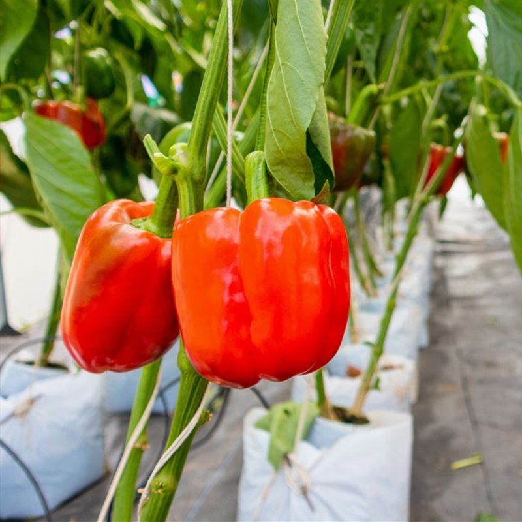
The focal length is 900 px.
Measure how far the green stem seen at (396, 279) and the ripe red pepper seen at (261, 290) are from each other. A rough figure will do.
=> Approximately 59 cm
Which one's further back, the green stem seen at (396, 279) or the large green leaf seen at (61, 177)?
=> The green stem
